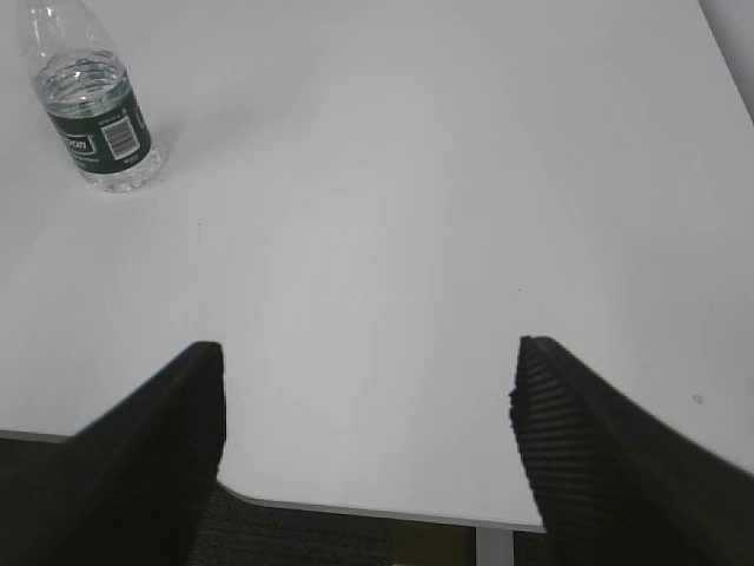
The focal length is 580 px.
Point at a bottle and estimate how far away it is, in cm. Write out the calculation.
Pixel: (93, 112)
Opposite edges: (43, 107), (127, 74)
Size in pixels = sqrt((127 - 43)^2 + (107 - 74)^2) = 90 px
True size ≈ 5.6 cm
Distance = focal length * true size / size in pixels = 580 * 5.6 / 90 = 36.1 cm
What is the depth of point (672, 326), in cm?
39.9
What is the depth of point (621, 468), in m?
0.076
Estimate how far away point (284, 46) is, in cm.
54.8
